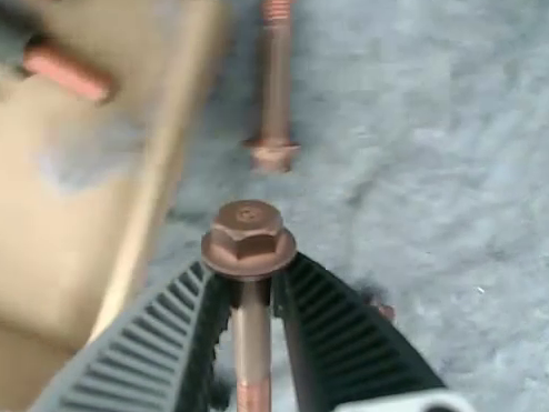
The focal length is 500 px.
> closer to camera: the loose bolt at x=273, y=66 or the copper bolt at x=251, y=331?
the copper bolt
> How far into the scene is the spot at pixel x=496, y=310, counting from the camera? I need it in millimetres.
180 millimetres
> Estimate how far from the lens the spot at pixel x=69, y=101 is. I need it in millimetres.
178 millimetres
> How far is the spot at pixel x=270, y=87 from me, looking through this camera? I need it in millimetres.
157 millimetres
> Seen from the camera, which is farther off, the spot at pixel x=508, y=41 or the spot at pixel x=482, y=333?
the spot at pixel x=482, y=333
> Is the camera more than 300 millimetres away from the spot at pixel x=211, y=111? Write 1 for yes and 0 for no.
0
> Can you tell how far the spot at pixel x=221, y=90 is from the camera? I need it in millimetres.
161 millimetres
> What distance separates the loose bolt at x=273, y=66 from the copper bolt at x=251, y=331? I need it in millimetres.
81 millimetres
